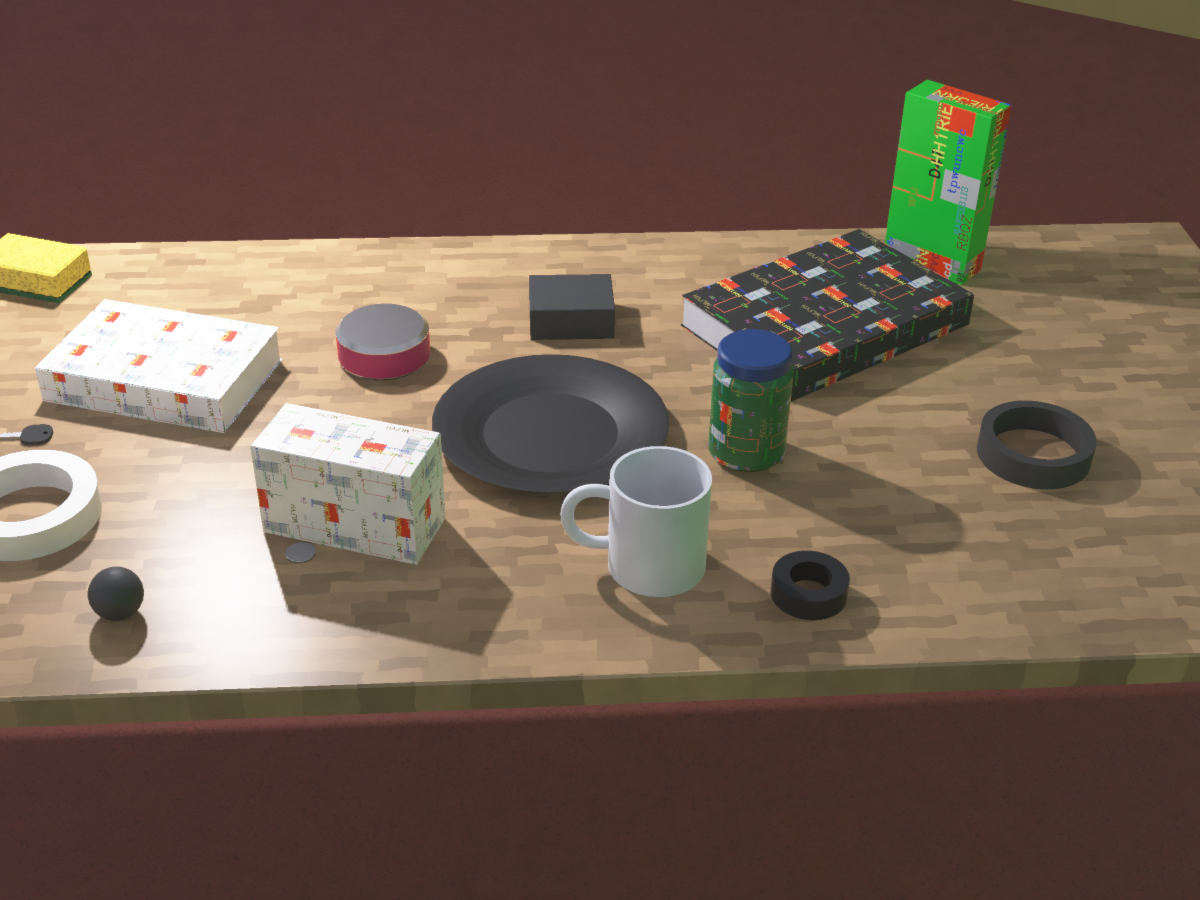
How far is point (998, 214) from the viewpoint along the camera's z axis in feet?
10.006

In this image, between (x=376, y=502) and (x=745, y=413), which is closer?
(x=376, y=502)

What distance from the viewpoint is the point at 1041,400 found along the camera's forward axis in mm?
1385

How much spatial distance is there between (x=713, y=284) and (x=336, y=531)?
476mm

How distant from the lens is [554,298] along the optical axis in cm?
145.2

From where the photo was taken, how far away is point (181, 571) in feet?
3.876

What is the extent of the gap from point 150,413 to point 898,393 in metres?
0.664

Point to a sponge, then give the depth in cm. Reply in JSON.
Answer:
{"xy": [41, 268], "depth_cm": 148.4}

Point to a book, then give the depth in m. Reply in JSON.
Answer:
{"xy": [833, 307], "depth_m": 1.444}

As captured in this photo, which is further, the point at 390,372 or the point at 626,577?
the point at 390,372

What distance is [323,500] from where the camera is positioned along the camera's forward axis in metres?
1.180

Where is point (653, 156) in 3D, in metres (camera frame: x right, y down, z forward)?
(0.113, -0.619, 3.238)

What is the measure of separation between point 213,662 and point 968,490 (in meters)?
0.621

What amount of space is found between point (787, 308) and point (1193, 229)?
6.162ft

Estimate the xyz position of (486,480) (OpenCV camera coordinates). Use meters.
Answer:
(-0.092, 0.025, 1.251)

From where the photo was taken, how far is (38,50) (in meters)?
3.650

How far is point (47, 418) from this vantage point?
134.1cm

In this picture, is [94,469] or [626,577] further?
[94,469]

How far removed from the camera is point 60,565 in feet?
3.888
